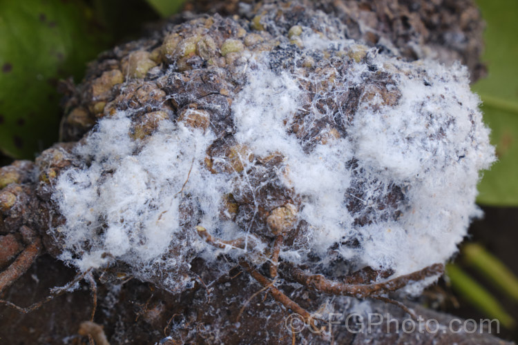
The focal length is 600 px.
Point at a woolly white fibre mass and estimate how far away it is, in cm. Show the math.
Pixel: (316, 172)
Opposite edges: (57, 203), (485, 138)
Size in pixels = √((485 − 57)² + (203 − 138)²) = 433 px
Physical size ≈ 7.8 cm
Distance = focal length × physical size ÷ size in pixels = 600 × 7.8 ÷ 433 = 10.8 cm
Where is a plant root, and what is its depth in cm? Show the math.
Pixel: (354, 288)
Opposite edges: (284, 275), (443, 271)
Size in pixels = √((443 − 284)² + (275 − 271)²) = 159 px
Physical size ≈ 2.7 cm
Distance = focal length × physical size ÷ size in pixels = 600 × 2.7 ÷ 159 = 10.2 cm
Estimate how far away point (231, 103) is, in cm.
11.0
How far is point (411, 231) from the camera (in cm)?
11.4
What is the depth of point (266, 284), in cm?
10.3
